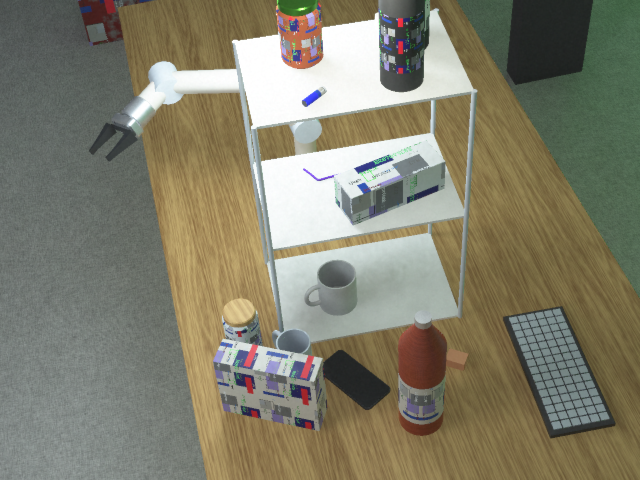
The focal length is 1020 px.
Operator: Estimate the camera's range to the box seen at x=271, y=384.
Robot: 193 centimeters
Operator: What distance separates the phone seen at x=355, y=380 from the camera?
Robot: 207 centimeters
Operator: Tell me: the keyboard seen at x=558, y=372 or the point at x=373, y=5, which is nearer the camera?
Robot: The keyboard seen at x=558, y=372
Operator: what depth is the mug seen at x=335, y=297 at
Robot: 215 centimeters
Operator: What's the camera's distance to the point at x=68, y=205?
Robot: 347 centimeters
